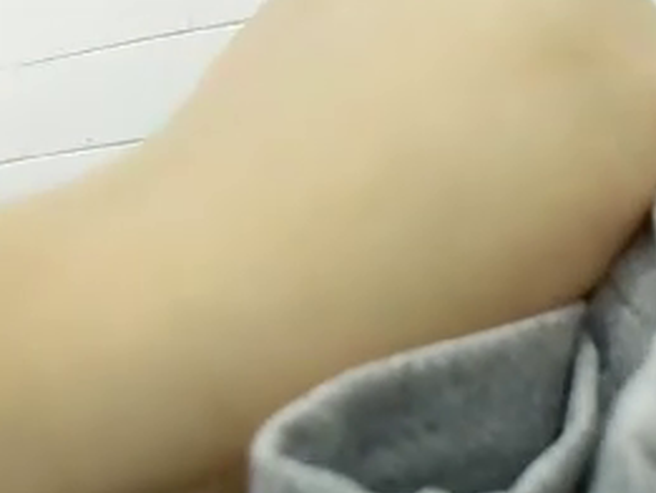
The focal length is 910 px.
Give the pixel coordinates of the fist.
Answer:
(468, 132)

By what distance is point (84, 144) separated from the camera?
5.793 feet

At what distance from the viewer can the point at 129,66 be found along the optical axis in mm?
1741

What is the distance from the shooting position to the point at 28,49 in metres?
1.75

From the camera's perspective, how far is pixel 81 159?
5.806 ft
